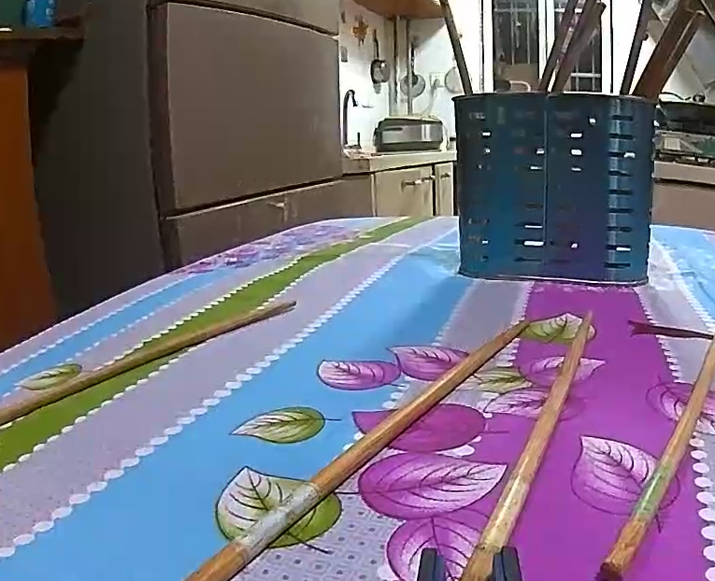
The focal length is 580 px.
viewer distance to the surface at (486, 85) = 332.9 cm
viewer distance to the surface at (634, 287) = 37.4 cm
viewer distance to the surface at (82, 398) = 26.4 cm
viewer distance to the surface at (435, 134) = 308.8 cm
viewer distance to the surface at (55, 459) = 20.3 cm
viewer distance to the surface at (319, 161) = 121.1 cm
